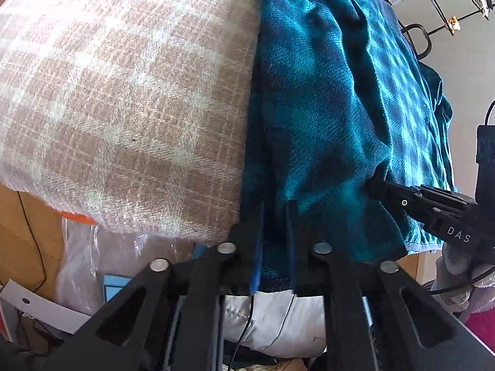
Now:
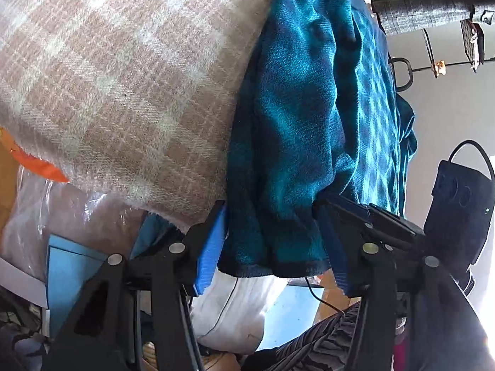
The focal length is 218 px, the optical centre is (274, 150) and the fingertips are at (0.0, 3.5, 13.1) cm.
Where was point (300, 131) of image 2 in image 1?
[321, 130]
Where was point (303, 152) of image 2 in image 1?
[328, 152]
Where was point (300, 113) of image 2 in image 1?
[318, 110]
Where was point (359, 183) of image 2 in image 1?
[400, 166]
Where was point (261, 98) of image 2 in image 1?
[270, 107]
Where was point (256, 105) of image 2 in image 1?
[266, 115]
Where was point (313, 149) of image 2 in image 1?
[337, 146]
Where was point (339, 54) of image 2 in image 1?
[347, 38]
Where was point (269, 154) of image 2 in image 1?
[287, 164]
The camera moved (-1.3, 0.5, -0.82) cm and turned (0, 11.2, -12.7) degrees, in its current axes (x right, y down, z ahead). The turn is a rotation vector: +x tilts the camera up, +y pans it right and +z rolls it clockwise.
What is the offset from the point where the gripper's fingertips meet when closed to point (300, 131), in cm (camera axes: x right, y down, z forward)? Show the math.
Same point in image 1: (321, 130)
Lens distortion: small
Corrected for the turn = (321, 130) rotated by (0, -11.2, 12.7) degrees = (281, 136)
Disparity in x = 281 - 300 = -19 px
Pixels from centre = 281 - 274 = 7 px
Depth = (focal length * move right - pixels from centre * move ahead) / disparity = (218 * (-1.3) - 7 * (-0.82)) / (-19) = (-283.4 - (-5.74)) / (-19) = -277.66 / (-19) = 14.6 cm
Right of the camera = (x - centre x) * depth / focal length = (300 - 274) * 14.6 / 218 = 1.7 cm
Down from the camera = (y - centre y) * depth / focal length = (131 - 150) * 14.6 / 218 = -1.3 cm
From the fingertips = (right, down, depth) - fingertips = (1.7, -1.3, 14.6) - (0.0, 3.5, 13.1) = (1.7, -4.8, 1.5) cm
Between the fingers? no
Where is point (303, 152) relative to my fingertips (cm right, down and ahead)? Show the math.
Same point in image 1: (328, 152)
Lens distortion: small
Corrected for the turn = (328, 152) rotated by (0, -11.2, 12.7) degrees = (283, 159)
Disparity in x = 283 - 303 = -20 px
Pixels from centre = 283 - 274 = 9 px
Depth = (focal length * move right - pixels from centre * move ahead) / disparity = (218 * (-1.3) - 9 * (-0.82)) / (-20) = (-283.4 - (-7.38)) / (-20) = -276.02 / (-20) = 13.8 cm
Right of the camera = (x - centre x) * depth / focal length = (303 - 274) * 13.8 / 218 = 1.8 cm
Down from the camera = (y - centre y) * depth / focal length = (152 - 150) * 13.8 / 218 = 0.1 cm
From the fingertips = (right, down, depth) - fingertips = (1.8, 0.1, 13.8) - (0.0, 3.5, 13.1) = (1.8, -3.4, 0.7) cm
Between the fingers? no
